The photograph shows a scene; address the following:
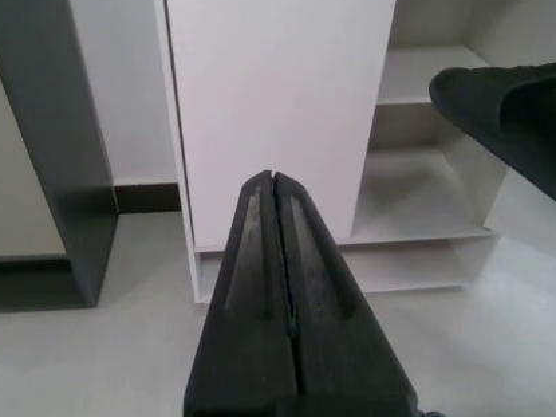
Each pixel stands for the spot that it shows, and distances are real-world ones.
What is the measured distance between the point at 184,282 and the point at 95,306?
14.9cm

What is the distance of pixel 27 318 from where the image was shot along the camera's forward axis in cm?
66.2

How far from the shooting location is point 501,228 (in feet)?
2.142

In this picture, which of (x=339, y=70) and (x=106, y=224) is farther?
(x=106, y=224)

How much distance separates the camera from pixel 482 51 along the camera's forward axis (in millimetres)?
677

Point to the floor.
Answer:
(11, 374)

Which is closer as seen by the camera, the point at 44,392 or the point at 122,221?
the point at 44,392

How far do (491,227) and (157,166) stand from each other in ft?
1.877

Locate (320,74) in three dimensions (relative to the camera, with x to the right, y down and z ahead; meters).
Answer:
(0.045, -0.146, 0.482)

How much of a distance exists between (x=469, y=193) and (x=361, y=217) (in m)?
0.180

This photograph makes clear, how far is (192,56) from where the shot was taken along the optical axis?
0.450 metres

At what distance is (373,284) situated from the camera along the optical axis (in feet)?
2.386

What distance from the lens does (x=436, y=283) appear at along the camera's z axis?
28.99 inches

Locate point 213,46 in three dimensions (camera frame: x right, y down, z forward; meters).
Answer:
(-0.067, -0.168, 0.446)

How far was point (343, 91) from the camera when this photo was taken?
0.500 m

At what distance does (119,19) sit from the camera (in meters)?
0.651

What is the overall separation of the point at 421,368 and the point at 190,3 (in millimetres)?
564
